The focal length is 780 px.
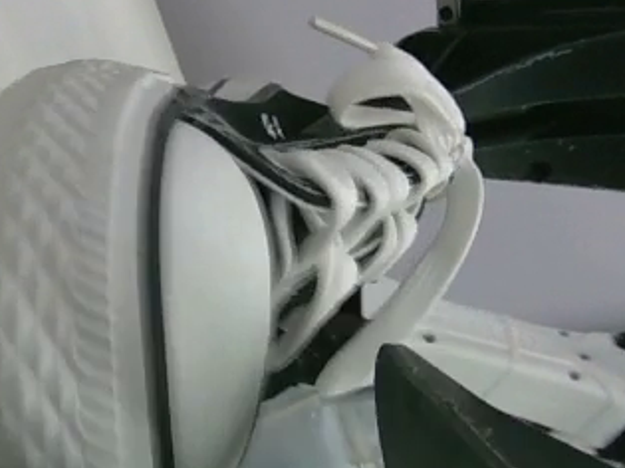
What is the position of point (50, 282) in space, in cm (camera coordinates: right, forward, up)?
(-2.6, 7.3, -0.5)

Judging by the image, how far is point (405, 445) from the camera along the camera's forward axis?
12.4 cm

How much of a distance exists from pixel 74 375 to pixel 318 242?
0.103 meters

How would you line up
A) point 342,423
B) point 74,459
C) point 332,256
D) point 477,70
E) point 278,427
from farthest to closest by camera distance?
point 342,423
point 278,427
point 477,70
point 332,256
point 74,459

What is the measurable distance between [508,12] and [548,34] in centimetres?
2.8

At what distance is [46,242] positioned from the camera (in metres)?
0.074

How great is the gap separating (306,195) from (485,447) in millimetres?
83

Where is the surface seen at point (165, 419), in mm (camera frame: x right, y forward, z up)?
(-15, 80, -20)

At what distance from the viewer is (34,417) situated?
7.2cm

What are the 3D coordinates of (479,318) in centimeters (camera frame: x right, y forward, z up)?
(10.7, 52.6, -5.6)

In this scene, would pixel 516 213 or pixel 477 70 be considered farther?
pixel 516 213

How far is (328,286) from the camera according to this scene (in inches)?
6.92

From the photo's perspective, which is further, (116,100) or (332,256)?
(332,256)

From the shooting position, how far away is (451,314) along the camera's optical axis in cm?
51.9

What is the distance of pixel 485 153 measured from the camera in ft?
0.947

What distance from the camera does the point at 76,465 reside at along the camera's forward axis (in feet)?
0.237

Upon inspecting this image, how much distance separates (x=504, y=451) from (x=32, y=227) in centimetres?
6.0

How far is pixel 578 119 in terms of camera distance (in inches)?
11.25

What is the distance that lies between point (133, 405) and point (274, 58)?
2.354 ft

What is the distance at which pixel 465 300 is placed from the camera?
866mm

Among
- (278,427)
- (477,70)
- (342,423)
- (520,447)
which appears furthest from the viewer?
(342,423)

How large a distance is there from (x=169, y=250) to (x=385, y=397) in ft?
0.226

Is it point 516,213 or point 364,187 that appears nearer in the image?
point 364,187
